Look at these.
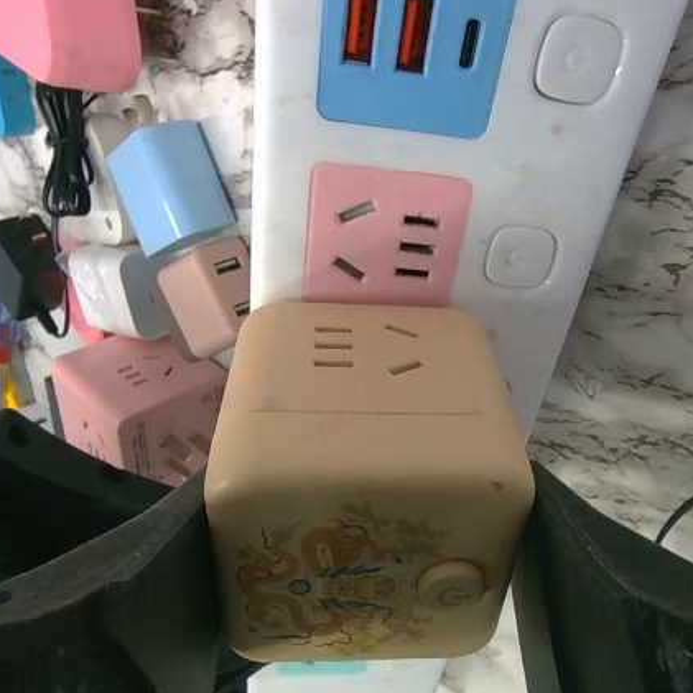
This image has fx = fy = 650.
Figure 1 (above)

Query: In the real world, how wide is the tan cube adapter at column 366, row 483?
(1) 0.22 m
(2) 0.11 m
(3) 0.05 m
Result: 3
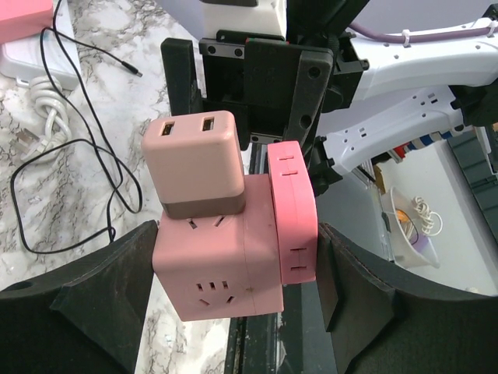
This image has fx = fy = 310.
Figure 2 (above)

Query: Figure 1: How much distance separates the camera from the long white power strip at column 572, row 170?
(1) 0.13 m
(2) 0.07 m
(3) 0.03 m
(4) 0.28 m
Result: 1
